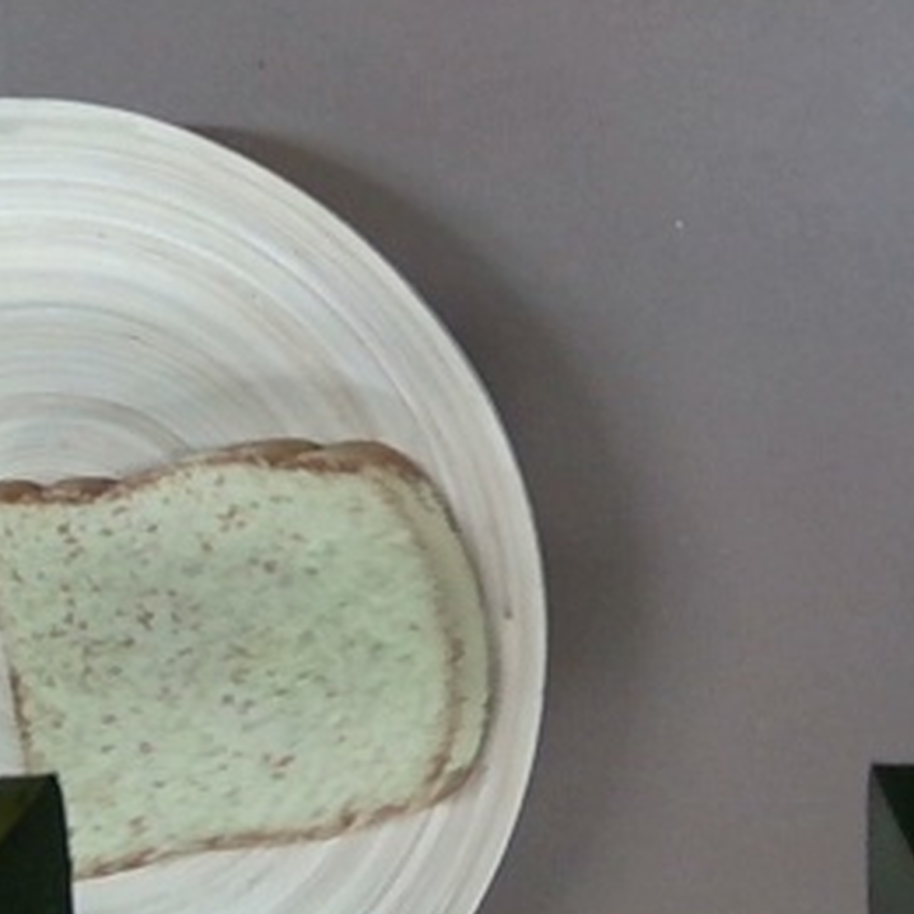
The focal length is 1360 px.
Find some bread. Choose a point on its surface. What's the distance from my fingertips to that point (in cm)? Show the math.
Where the fingertips would meet: at (469, 793), depth ≈ 16.4 cm
Bread: at (243, 628), depth ≈ 37.3 cm
Forward = object depth − fingertip depth = 37.3 − 16.4 = 20.9 cm
Right of the fingertips ≈ -7.6 cm
Down from the fingertips ≈ 3.1 cm
Distance = √(forward² + right² + down²) = √(20.9² + (-7.6)² + 3.1²) = 22.5 cm
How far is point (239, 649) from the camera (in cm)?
37.4
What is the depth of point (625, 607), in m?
0.39
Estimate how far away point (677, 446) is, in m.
0.39
